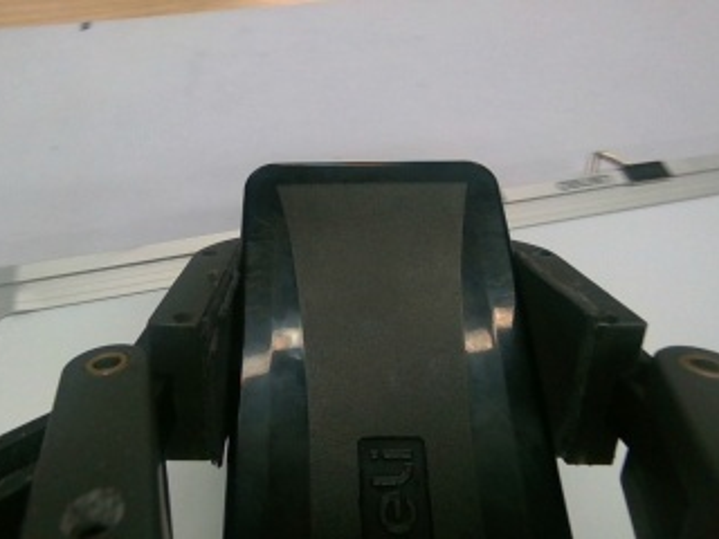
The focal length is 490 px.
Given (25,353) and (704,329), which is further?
(704,329)

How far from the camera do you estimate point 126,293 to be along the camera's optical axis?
15.1 centimetres

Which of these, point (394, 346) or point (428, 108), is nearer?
point (394, 346)

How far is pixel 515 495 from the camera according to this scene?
67mm

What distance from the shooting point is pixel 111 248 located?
6.66 inches

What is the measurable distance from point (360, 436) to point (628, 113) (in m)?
0.227

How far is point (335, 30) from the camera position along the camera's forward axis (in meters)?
0.243

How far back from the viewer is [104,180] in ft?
0.603

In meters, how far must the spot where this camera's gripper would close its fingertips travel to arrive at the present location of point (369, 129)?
0.118

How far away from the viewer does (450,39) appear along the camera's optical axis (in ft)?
0.814

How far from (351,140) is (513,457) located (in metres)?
0.162

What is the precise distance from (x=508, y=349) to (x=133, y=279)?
0.405 ft

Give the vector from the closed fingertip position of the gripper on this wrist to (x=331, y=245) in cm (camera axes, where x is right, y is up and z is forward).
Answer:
(-0.5, 0.6, -2.9)

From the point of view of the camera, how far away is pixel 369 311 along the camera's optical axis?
3.08 inches

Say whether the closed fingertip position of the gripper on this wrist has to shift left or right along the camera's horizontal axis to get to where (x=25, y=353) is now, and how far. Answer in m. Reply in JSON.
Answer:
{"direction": "left", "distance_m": 0.101}

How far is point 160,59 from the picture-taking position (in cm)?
22.1

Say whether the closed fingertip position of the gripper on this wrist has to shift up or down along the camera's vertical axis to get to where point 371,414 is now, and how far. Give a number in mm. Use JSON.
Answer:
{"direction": "down", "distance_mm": 19}

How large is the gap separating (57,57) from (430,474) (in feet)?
0.811

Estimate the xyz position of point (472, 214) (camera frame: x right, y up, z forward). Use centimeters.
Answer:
(2.0, 1.0, 8.7)

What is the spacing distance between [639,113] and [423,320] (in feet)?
0.695

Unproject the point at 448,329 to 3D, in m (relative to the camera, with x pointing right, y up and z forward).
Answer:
(0.014, -0.009, 0.077)

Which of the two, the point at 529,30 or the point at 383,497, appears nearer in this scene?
the point at 383,497

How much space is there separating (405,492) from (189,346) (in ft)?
0.114

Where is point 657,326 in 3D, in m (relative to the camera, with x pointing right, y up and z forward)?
(0.100, -0.019, 0.172)

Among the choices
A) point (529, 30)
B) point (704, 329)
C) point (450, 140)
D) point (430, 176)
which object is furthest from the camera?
point (529, 30)

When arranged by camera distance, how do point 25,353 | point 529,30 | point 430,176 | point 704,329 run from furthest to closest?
point 529,30 > point 704,329 > point 25,353 > point 430,176

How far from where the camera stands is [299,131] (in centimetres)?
20.7
